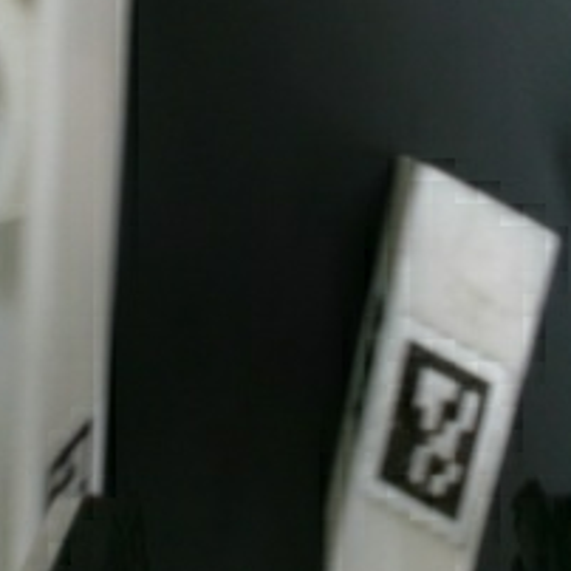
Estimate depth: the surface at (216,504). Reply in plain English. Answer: The estimated depth of the surface at (216,504) from the camera is 161 millimeters.
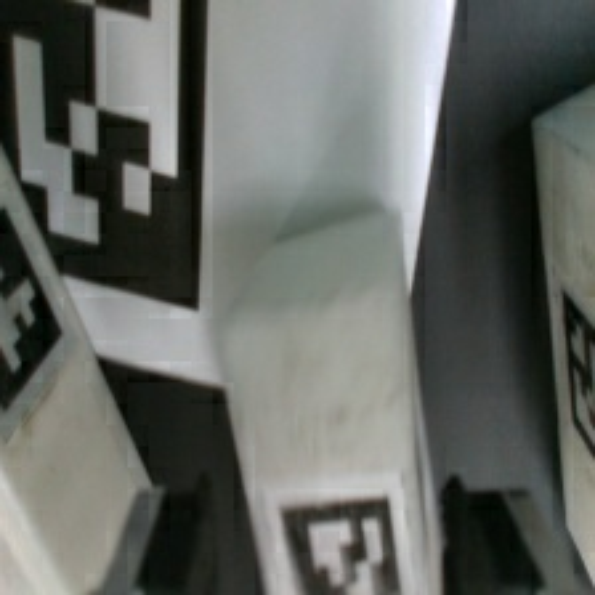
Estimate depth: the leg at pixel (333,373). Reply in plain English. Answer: The estimated depth of the leg at pixel (333,373) from the camera is 73 millimeters.
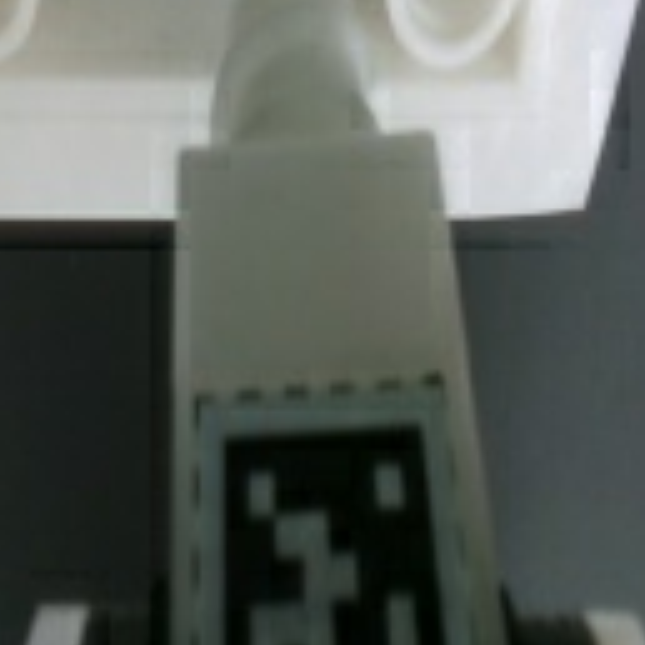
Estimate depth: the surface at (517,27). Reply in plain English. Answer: The estimated depth of the surface at (517,27) from the camera is 201 millimeters.
